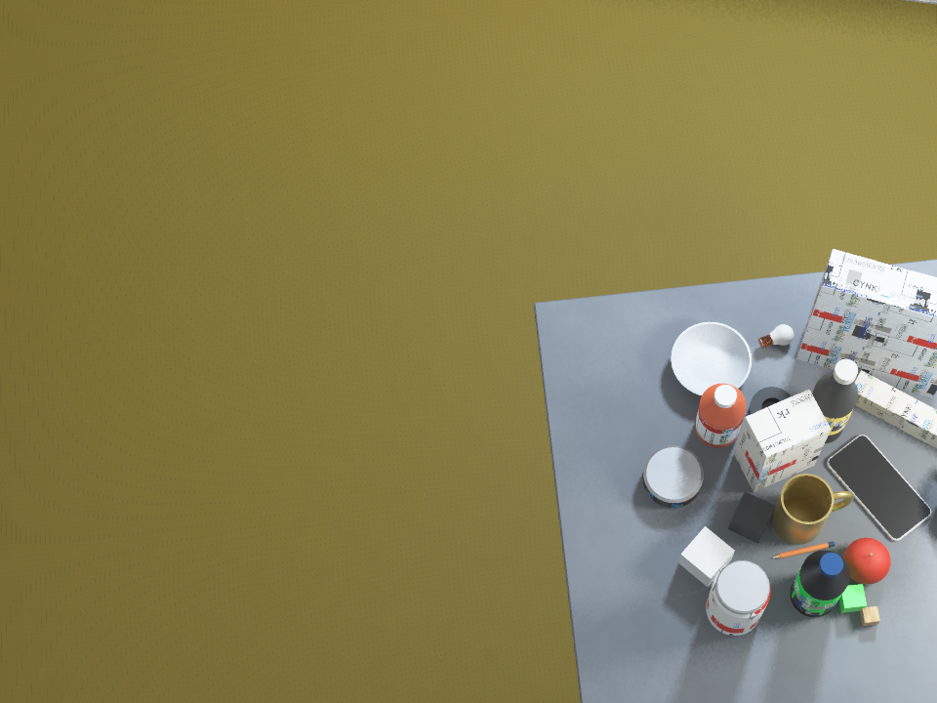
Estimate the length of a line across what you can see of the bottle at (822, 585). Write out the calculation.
Actual size ≈ 6.3 cm
Endpoints: (799, 570), (840, 597)
Size in the image = √((840 - 799)² + (597 - 570)²) = 49 px
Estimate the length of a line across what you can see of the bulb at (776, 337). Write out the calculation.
Actual size ≈ 5.1 cm
Endpoints: (760, 346), (792, 330)
Size in the image = √((792 - 760)² + (346 - 330)²) = 36 px
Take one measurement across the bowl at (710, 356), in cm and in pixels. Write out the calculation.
Actual size ≈ 11.5 cm
Endpoints: (671, 364), (749, 349)
Size in the image = √((749 - 671)² + (364 - 349)²) = 79 px
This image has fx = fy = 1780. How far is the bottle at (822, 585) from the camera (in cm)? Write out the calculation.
Distance from the camera = focal length · actual size / size in the image = 1780 · 6.3 / 49 = 228.9 cm
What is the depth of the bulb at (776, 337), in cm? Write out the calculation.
Distance from the camera = focal length · actual size / size in the image = 1780 · 5.1 / 36 = 252.2 cm
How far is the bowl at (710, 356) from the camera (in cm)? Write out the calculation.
Distance from the camera = focal length · actual size / size in the image = 1780 · 11.5 / 79 = 259.1 cm
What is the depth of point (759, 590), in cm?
234.4
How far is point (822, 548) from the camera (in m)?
2.499
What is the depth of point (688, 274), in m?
3.524
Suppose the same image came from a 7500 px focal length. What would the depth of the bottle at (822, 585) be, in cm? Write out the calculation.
Distance from the camera = focal length · actual size / size in the image = 7500 · 6.3 / 49 = 964.3 cm
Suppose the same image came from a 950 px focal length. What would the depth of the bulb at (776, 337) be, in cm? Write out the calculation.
Distance from the camera = focal length · actual size / size in the image = 950 · 5.1 / 36 = 134.6 cm
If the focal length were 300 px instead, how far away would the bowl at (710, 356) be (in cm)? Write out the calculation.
Distance from the camera = focal length · actual size / size in the image = 300 · 11.5 / 79 = 43.7 cm
